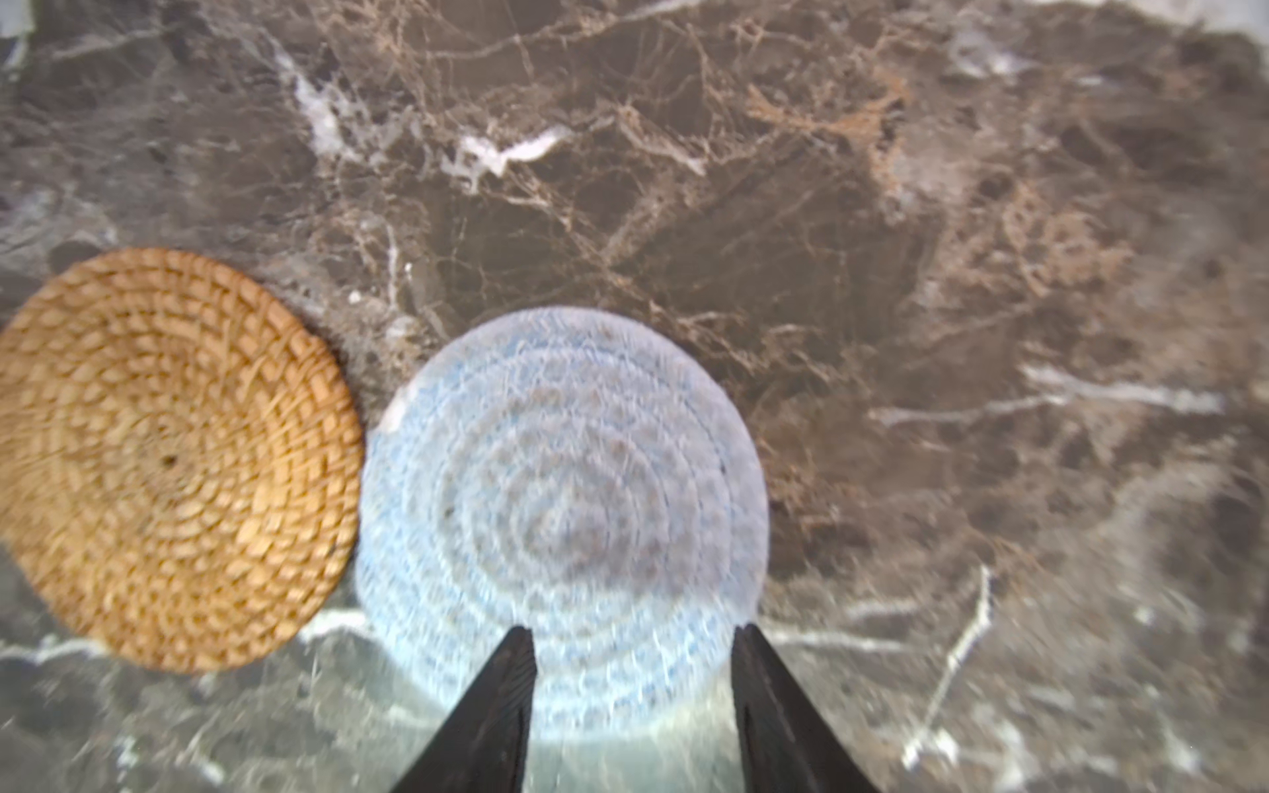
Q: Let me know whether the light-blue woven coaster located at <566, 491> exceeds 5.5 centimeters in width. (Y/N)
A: Y
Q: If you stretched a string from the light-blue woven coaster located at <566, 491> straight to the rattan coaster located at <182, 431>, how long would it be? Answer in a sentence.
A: They're about 10.4 centimeters apart.
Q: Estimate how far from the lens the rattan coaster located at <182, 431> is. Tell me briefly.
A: Approximately 11.8 centimeters.
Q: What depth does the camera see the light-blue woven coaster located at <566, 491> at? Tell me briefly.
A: Roughly 11.2 centimeters from the viewpoint.
